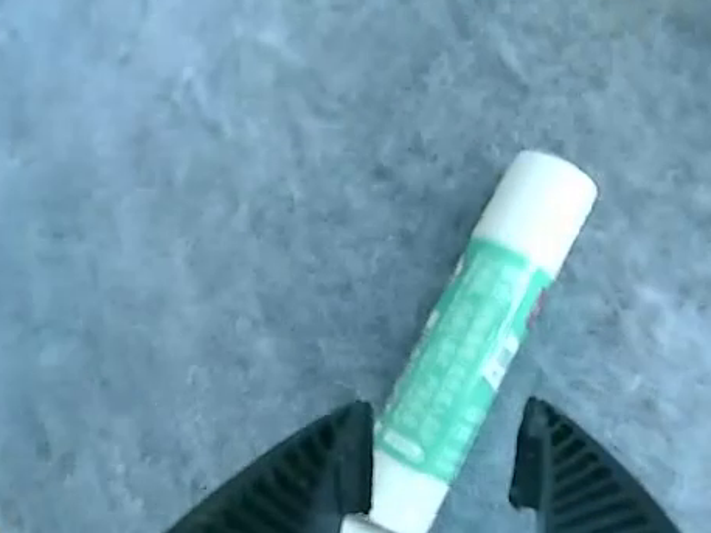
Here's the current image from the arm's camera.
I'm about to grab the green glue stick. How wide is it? 0.7 in.
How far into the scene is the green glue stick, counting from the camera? 5.4 in.
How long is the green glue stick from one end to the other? 3.2 in.
